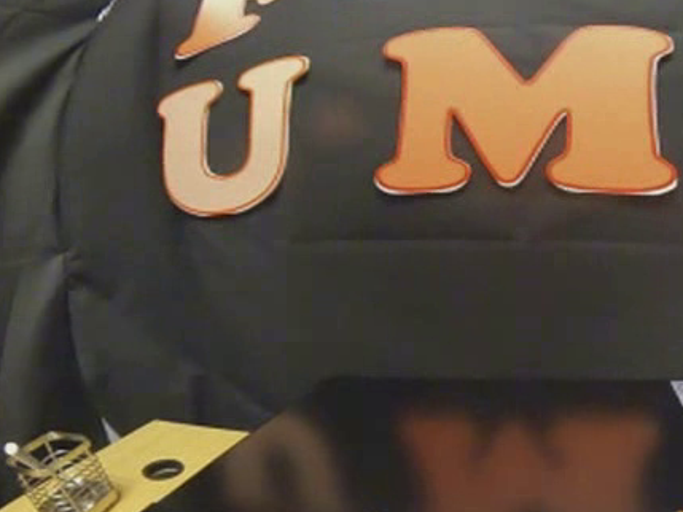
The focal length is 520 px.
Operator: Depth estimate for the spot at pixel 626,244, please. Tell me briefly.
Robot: 68.2 cm.
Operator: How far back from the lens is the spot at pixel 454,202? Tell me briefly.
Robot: The depth is 79.5 cm.
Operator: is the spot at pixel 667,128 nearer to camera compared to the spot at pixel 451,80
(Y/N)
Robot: Y.
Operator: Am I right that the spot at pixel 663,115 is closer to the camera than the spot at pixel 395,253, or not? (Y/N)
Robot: Y.
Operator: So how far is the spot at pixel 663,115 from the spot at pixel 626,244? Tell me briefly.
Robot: About 24.1 cm.
